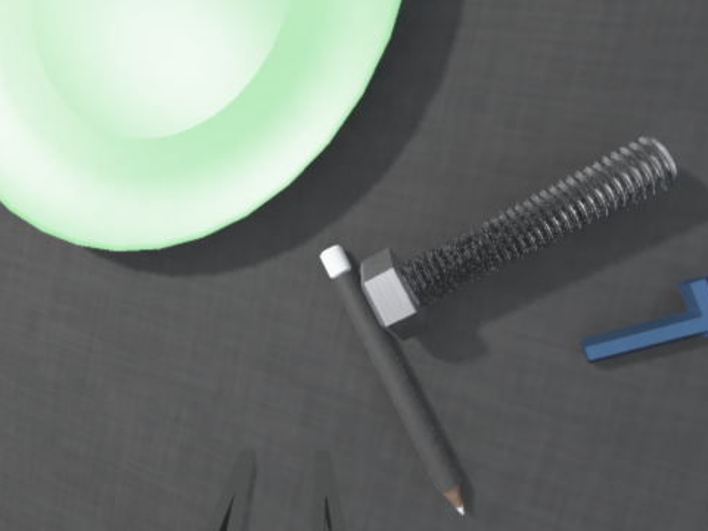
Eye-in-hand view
the pen near <393, 376> depth	8 inches
the hex key near <665, 328> range from camera	7 inches
camera-to-bolt near <514, 233> distance	7 inches
the spot at <421, 44> distance from viewpoint	8 inches
sensor-to-spot at <95, 214> distance	9 inches
